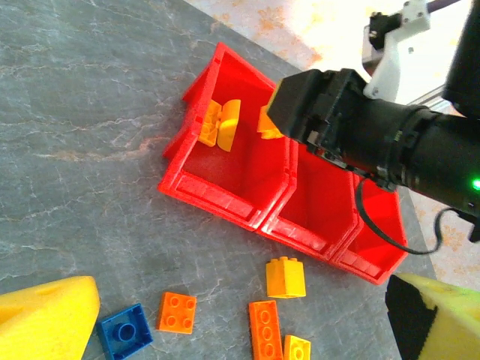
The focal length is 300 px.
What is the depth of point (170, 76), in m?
0.38
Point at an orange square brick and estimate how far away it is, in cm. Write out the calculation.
Pixel: (177, 307)
Edges: (173, 331), (179, 294)
Apparent size = √((179 - 173)² + (331 - 294)²) = 37 px
True size ≈ 3.1 cm
Distance = focal length × true size / apparent size = 300 × 3.1 / 37 = 25.1 cm
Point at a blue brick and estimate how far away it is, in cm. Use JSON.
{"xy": [124, 331], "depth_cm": 23.0}
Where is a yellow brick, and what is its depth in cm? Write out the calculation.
Pixel: (286, 277)
Edges: (284, 256), (286, 297)
Apparent size = √((286 - 284)² + (297 - 256)²) = 41 px
True size ≈ 4.4 cm
Distance = focal length × true size / apparent size = 300 × 4.4 / 41 = 32.2 cm
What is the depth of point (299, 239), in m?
0.36
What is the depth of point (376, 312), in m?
0.46
